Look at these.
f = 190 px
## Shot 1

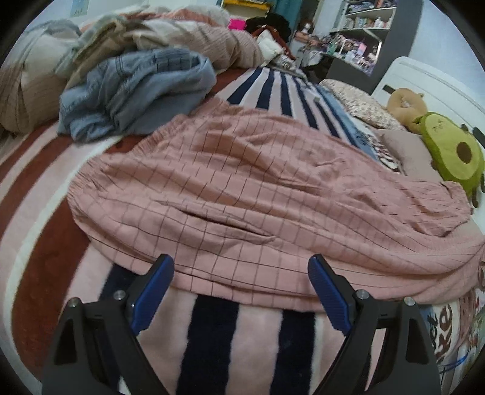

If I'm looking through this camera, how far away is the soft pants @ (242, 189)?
approximately 0.175 m
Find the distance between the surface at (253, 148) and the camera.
approximately 0.191 m
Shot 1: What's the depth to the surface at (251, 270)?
approximately 0.131 m
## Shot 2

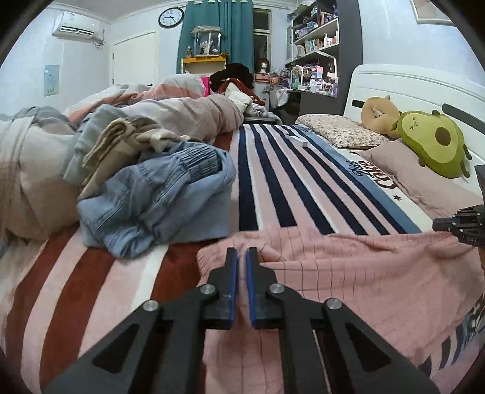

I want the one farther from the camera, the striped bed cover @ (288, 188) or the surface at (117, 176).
the striped bed cover @ (288, 188)
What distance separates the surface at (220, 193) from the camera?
approximately 0.288 m
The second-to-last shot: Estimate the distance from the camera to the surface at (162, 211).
approximately 0.129 m
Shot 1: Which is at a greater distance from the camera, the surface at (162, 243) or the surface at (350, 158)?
the surface at (350, 158)
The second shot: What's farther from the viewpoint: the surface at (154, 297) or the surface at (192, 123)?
the surface at (192, 123)
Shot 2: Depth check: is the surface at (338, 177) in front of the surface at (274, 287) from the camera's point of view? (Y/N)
N
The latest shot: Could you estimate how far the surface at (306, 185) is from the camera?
approximately 0.458 m
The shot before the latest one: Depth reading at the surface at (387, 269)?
approximately 0.152 m
